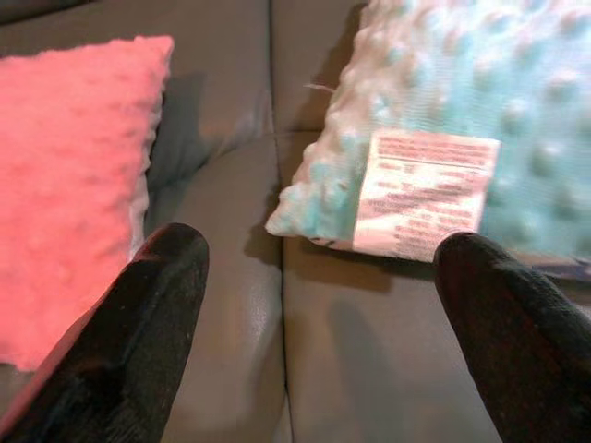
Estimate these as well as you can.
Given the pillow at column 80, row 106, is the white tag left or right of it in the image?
right

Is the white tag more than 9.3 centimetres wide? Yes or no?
no

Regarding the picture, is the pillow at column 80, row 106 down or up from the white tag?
up

